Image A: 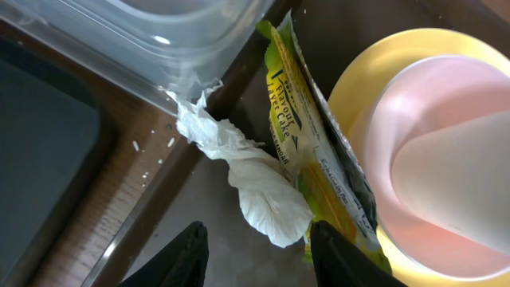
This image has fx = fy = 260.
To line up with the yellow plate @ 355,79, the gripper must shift right.
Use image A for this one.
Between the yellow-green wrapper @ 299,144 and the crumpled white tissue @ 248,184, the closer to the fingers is the crumpled white tissue.
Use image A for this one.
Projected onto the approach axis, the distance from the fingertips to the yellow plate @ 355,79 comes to 9.9 cm.
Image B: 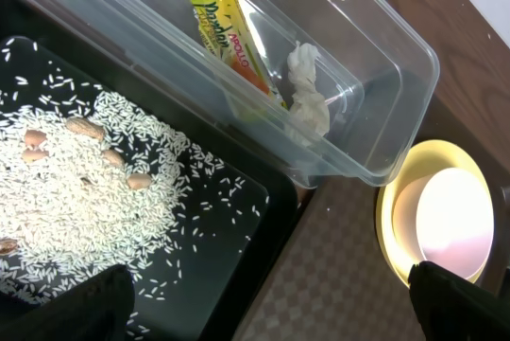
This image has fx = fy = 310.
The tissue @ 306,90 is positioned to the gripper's right.
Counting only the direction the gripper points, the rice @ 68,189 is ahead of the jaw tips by 13.6 cm.
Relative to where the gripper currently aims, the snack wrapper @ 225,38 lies 4.0 cm to the left and 5.8 cm up.
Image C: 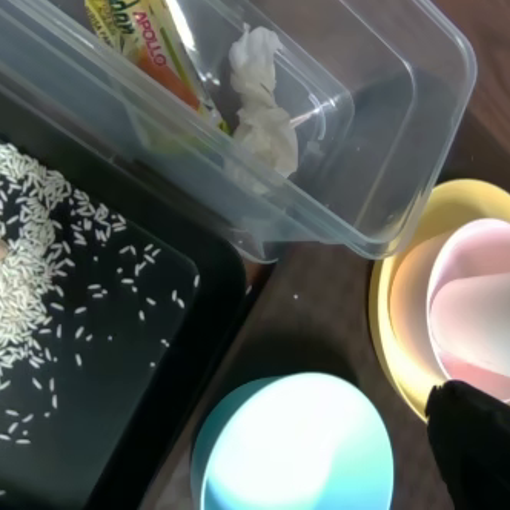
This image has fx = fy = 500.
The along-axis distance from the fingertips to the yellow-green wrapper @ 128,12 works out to 22.6 cm.
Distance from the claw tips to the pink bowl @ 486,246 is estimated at 31.4 cm.
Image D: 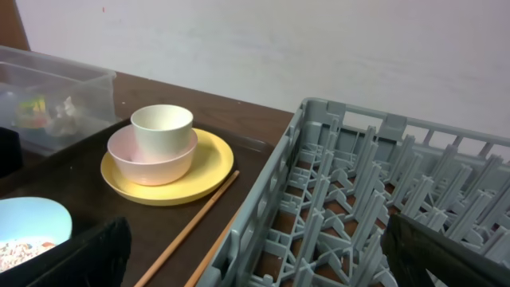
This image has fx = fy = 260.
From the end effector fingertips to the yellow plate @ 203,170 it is 30.0 cm.
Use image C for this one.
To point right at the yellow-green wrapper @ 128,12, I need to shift 4.0 cm to the left and 6.1 cm up.
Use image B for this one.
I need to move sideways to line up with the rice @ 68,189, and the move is 15.6 cm to the left.
